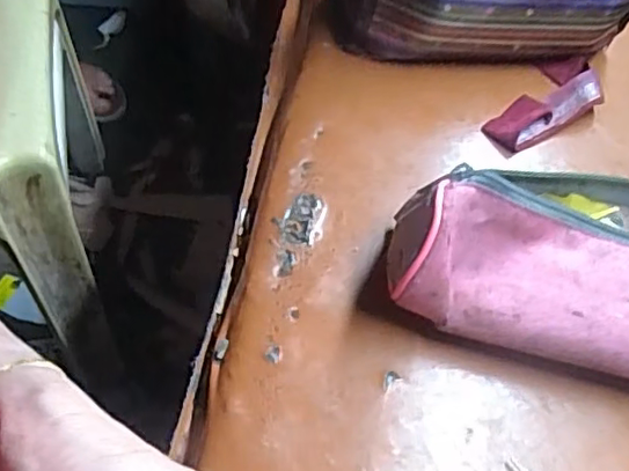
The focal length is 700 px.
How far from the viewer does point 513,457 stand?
0.336 meters

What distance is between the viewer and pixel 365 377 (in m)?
0.351

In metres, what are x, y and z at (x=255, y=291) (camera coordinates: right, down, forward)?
(-0.032, 0.030, 0.377)

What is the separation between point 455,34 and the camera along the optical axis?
452 millimetres

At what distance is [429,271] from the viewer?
1.081 ft

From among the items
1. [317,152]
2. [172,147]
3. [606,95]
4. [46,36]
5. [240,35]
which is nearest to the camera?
[317,152]

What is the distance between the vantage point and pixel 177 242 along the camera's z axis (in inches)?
43.94

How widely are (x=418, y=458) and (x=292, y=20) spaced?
0.339 m

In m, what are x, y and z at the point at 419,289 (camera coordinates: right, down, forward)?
(0.051, 0.026, 0.336)

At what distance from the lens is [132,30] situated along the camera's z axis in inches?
48.78

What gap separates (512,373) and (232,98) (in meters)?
0.903

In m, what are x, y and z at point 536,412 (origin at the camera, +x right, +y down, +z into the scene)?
(0.113, 0.090, 0.352)

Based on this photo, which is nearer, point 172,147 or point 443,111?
point 443,111

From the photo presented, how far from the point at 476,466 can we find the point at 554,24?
0.290 m

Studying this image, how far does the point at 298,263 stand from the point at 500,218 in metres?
0.112

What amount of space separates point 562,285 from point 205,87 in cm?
94.5

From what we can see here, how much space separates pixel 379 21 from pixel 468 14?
5.7 cm

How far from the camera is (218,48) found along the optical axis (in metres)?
1.134

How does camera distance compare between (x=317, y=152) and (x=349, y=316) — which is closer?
(x=349, y=316)

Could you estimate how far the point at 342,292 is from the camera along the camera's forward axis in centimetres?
37.7

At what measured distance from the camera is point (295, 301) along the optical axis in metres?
0.371

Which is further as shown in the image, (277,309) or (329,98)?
(329,98)

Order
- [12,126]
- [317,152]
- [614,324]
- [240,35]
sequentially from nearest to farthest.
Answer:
[614,324]
[317,152]
[12,126]
[240,35]
